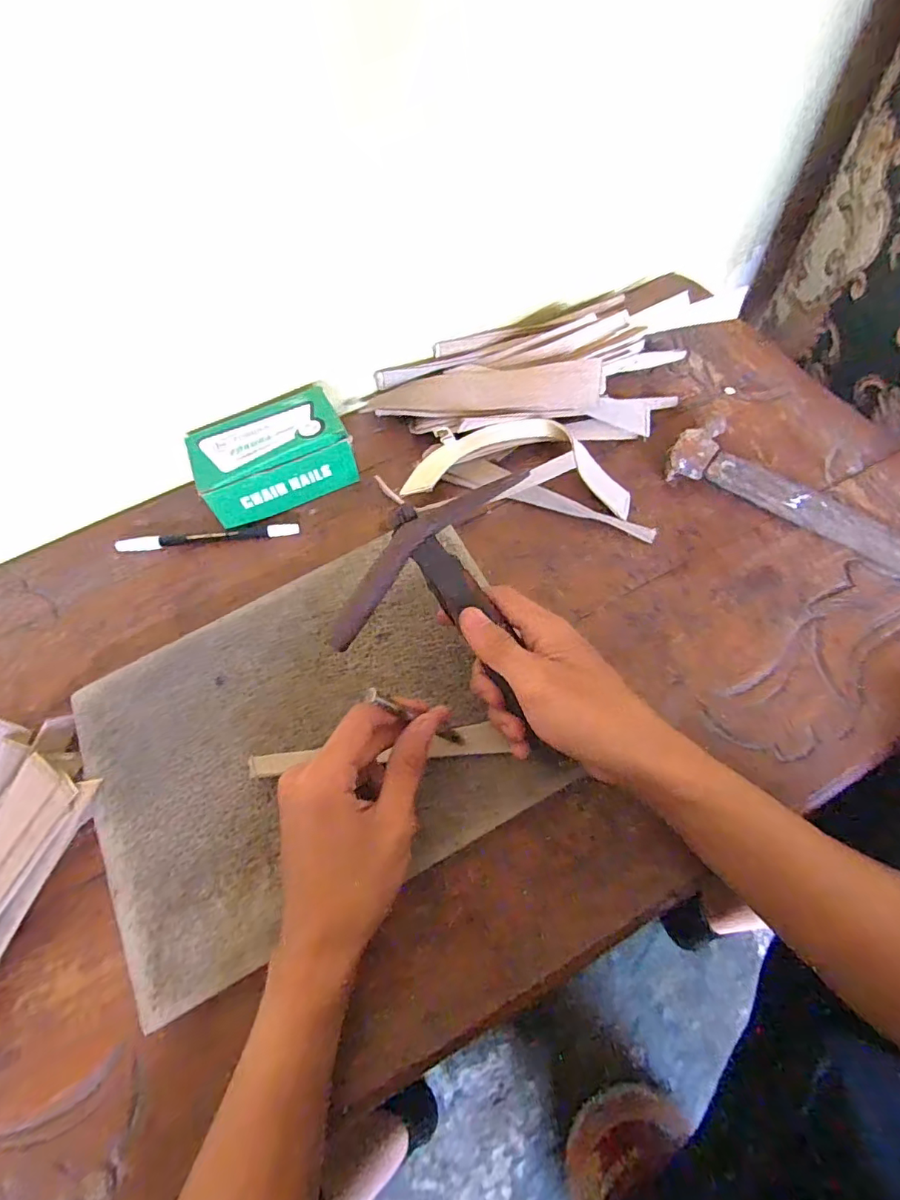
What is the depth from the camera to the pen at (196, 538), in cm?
41.9
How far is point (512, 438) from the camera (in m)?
0.40
